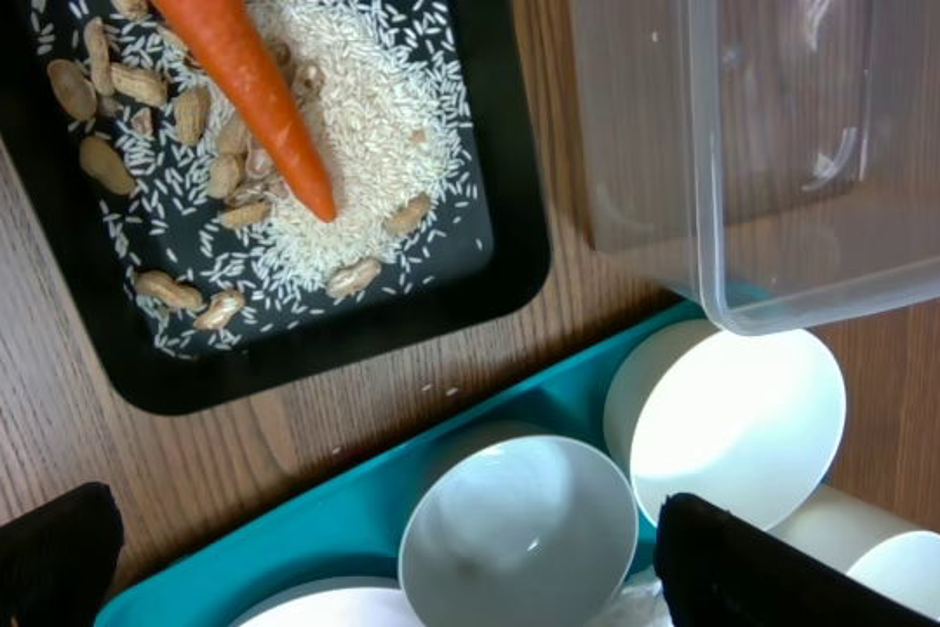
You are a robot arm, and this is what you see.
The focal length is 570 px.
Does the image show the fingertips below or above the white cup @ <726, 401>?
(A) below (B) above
A
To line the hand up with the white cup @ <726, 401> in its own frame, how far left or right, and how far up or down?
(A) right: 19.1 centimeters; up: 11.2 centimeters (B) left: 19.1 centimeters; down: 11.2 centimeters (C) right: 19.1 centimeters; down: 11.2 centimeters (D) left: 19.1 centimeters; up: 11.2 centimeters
C
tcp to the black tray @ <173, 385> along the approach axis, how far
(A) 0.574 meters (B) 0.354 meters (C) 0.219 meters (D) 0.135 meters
D
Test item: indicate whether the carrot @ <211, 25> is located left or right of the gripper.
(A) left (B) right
A
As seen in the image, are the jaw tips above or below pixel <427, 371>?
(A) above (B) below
B
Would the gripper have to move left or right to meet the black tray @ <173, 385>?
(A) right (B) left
B
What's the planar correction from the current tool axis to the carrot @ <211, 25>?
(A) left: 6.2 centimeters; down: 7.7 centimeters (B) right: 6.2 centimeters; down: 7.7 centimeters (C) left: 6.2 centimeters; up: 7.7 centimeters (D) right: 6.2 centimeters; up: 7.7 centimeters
C
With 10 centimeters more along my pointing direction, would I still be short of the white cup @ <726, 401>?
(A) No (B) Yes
B
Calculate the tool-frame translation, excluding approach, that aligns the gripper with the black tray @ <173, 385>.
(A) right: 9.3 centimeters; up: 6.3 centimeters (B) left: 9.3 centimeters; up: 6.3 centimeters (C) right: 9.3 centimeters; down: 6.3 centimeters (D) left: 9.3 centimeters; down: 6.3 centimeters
D
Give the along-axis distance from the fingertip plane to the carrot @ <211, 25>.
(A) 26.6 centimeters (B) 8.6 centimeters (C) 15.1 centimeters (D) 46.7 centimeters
C
